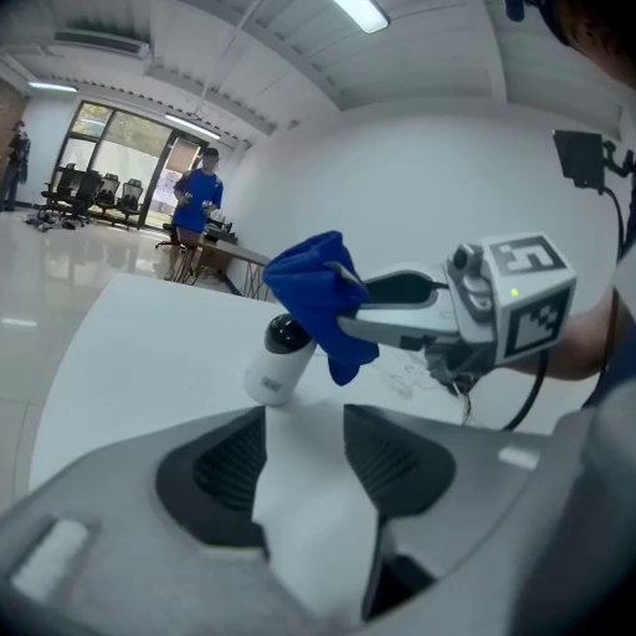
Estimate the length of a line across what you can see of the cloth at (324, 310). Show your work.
True size: about 6.0 cm
Endpoints: (302, 326), (363, 284)
Size in the image = sqrt((363 - 302)^2 + (326 - 284)^2) = 74 px
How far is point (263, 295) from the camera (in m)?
1.99
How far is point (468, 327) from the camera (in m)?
0.09
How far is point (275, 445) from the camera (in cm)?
17.5
